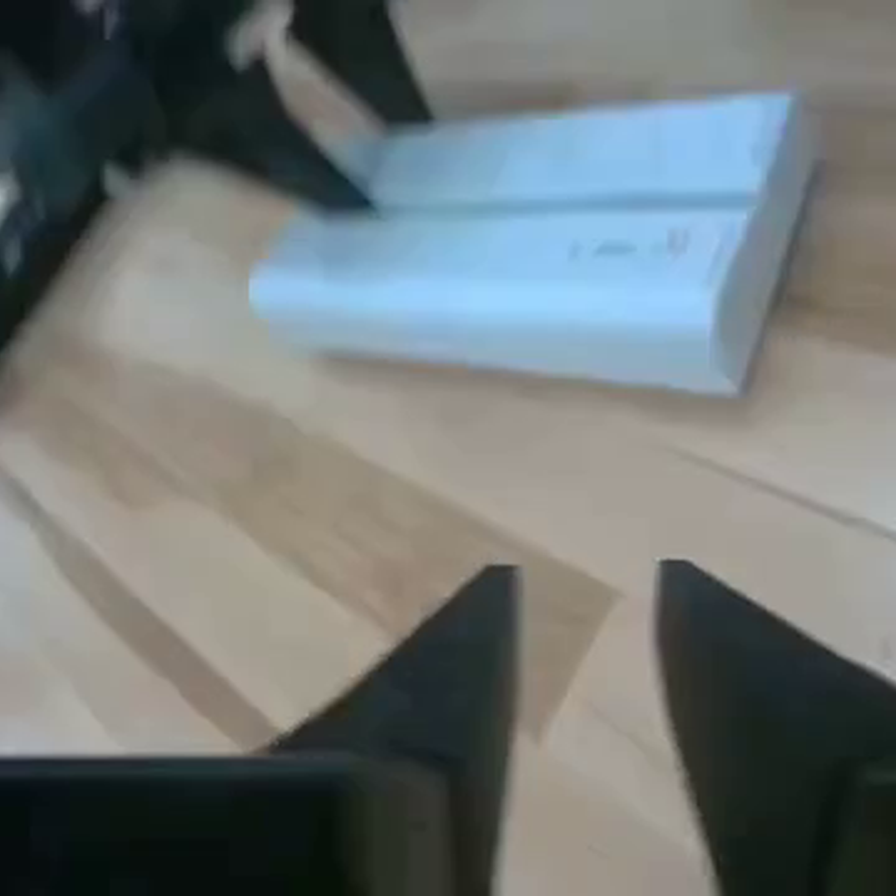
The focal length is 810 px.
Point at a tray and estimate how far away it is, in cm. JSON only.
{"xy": [558, 227], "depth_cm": 24.2}
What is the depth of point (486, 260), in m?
0.251
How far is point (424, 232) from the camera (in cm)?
27.2
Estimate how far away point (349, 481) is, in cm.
29.3
